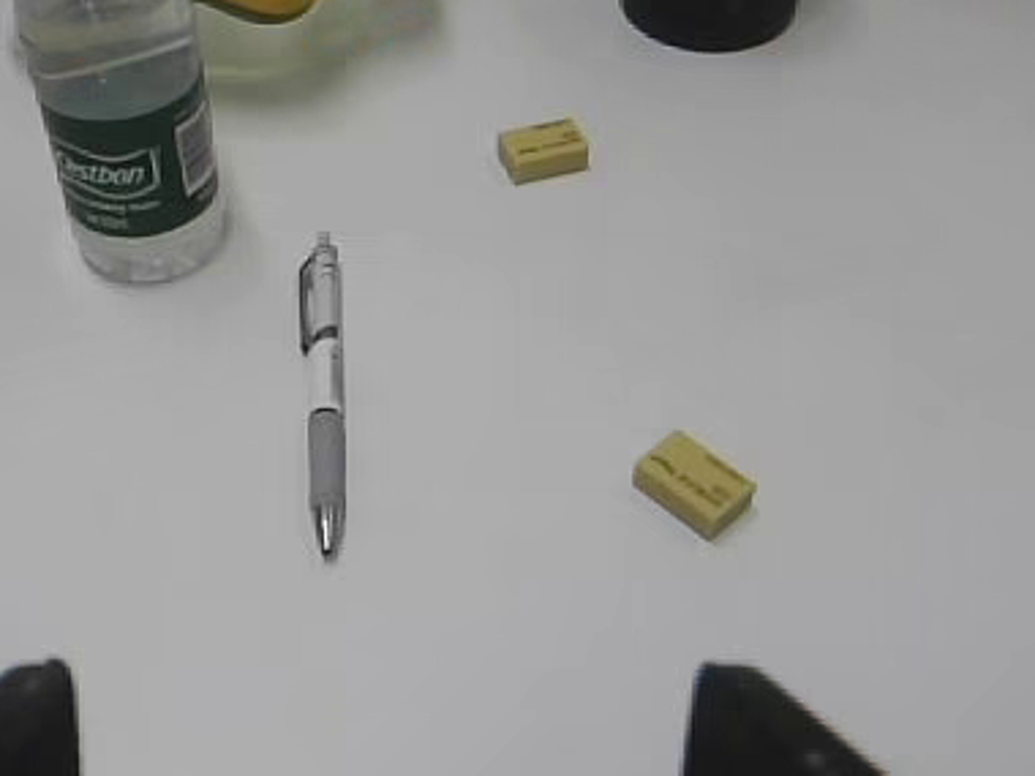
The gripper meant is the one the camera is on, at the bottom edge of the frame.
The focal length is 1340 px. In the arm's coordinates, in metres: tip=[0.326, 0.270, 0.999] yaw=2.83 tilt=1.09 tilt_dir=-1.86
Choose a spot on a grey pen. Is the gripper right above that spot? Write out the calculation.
Grey pen: at (325, 393)
Where the gripper would land: below the picture
Error right in the picture ≈ -0.018 m
Error up in the picture ≈ 0.249 m
Picture right, in the arm's axes = (cos(yaw), sin(yaw)) = (cos(2.83), sin(2.83)) = (-0.952, 0.307)
Picture up, in the arm's axes = (-sin(yaw), cos(yaw)) = (-0.307, -0.952)
Move = error right * picture right + error up * picture up = -0.018 * (-0.952, 0.307) + 0.249 * (-0.307, -0.952) = (-0.059, -0.243) m
Target = tip + move = (0.326, 0.270) + (-0.059, -0.243) = (0.267, 0.027) m
Distance to move = sqrt((-0.059)^2 + (-0.243)^2) = 0.250 m
Lined up (within 0.02 m)? 0.250 >= 0.02, so no
